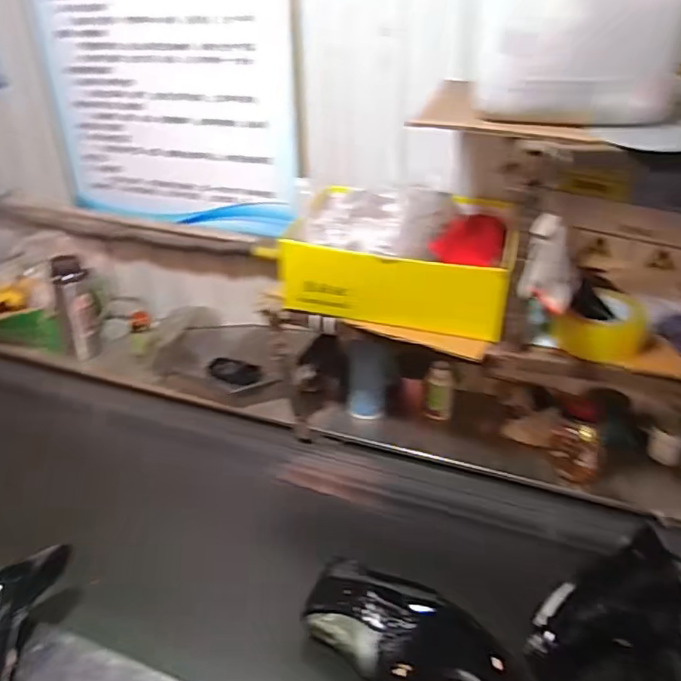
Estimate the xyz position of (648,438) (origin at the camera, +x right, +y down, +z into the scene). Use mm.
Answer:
(537, 167, 1037)

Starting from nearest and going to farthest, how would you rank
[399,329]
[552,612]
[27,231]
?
[552,612] → [399,329] → [27,231]

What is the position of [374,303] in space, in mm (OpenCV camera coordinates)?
(51, -58, 879)

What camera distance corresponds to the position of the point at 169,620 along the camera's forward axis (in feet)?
2.60

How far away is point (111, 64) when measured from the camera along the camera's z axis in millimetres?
1129

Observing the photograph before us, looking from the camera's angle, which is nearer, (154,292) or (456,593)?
(456,593)

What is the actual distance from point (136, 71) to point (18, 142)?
438 mm

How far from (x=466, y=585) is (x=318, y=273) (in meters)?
0.46

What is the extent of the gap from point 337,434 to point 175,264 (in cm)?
57.0

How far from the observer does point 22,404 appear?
135.7 cm

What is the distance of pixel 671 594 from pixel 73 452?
1.15 meters

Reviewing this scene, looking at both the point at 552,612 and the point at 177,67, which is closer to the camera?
the point at 552,612

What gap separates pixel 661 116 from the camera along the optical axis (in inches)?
25.37

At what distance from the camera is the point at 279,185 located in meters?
1.14

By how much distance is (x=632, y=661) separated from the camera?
2.250ft

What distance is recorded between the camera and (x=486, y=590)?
75.7cm

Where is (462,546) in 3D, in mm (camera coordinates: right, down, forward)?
(157, 262, 775)

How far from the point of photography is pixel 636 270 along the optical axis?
0.94 metres

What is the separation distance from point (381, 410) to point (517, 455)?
26.3 cm

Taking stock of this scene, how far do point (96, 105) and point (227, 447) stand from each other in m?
0.76

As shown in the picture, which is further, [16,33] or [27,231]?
[27,231]

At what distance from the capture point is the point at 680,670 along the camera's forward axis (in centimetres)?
65.3

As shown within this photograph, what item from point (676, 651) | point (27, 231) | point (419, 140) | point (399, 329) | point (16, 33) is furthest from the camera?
point (27, 231)
